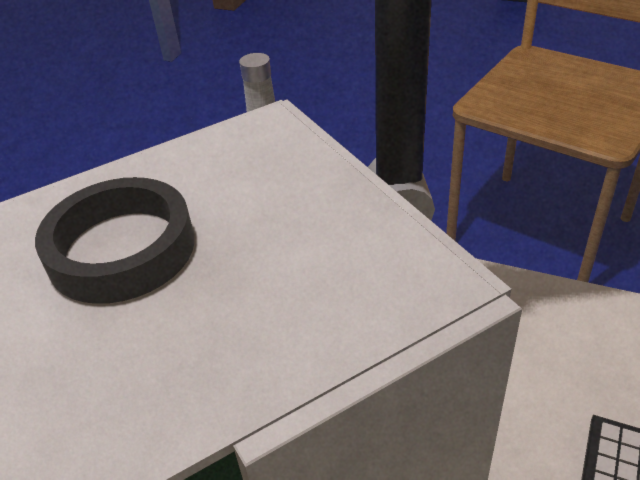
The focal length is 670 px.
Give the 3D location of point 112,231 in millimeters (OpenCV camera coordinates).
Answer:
(-145, -6, 467)

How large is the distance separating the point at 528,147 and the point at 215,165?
6.432ft

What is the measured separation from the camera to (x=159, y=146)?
0.543m

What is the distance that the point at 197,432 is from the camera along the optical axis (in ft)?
1.126

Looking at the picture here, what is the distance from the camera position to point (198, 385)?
1.197 ft

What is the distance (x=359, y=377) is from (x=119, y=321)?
15.1 cm

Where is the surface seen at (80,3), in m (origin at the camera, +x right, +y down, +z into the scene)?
(-1.263, -1.247, 3.516)

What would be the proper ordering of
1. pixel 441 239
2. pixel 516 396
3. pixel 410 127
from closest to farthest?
pixel 441 239 < pixel 410 127 < pixel 516 396

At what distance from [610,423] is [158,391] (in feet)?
1.610

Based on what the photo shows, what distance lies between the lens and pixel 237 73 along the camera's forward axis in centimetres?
282.6

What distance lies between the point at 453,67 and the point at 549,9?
710 millimetres

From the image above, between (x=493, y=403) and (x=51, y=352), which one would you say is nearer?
(x=51, y=352)

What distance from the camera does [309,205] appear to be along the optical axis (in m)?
0.474

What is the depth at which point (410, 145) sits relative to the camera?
2.114 ft

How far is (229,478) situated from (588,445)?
0.347m

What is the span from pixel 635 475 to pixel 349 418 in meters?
0.401

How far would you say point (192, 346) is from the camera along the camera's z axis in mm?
385

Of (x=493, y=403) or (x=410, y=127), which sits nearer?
(x=493, y=403)

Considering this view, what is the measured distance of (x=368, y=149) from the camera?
234.6cm

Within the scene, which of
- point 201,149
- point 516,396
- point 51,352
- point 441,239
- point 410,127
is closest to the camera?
point 51,352

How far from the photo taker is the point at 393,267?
422 millimetres

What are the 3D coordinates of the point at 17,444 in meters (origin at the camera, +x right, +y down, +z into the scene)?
(-0.157, 0.106, 0.345)
